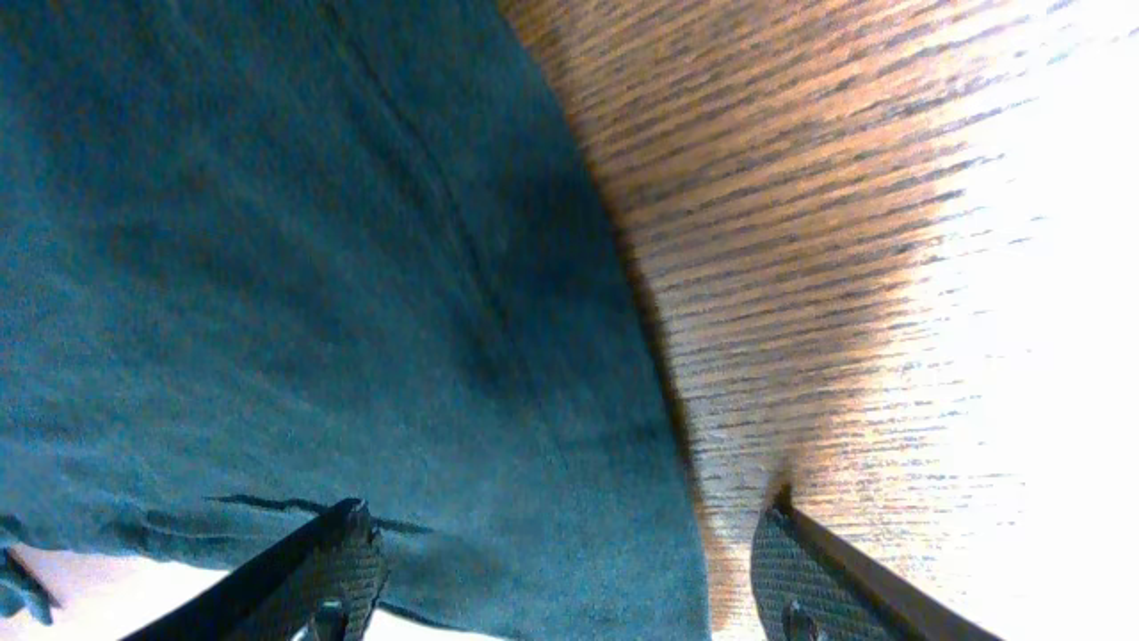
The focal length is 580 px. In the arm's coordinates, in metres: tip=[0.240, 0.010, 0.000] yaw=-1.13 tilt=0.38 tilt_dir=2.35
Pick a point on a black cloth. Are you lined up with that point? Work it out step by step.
Black cloth: pixel (317, 319)
Spot straight below the gripper: (583, 487)
Error right in the picture ≈ -0.052 m
Error up in the picture ≈ 0.023 m
Picture right, in the arm's axes = (cos(yaw), sin(yaw)) = (cos(-1.13), sin(-1.13)) = (0.427, -0.904)
Picture up, in the arm's axes = (-sin(yaw), cos(yaw)) = (0.904, 0.427)
Move = error right × picture right + error up × picture up = -0.052 × (0.427, -0.904) + 0.023 × (0.904, 0.427) = (-0.001, 0.057) m
Goal = tip + move = (0.240, 0.010) + (-0.001, 0.057) = (0.239, 0.067) m
Distance to move = √((-0.001)² + 0.057²) = 0.057 m
Lined up (within 0.02 m)? 0.057 ≥ 0.02, so no
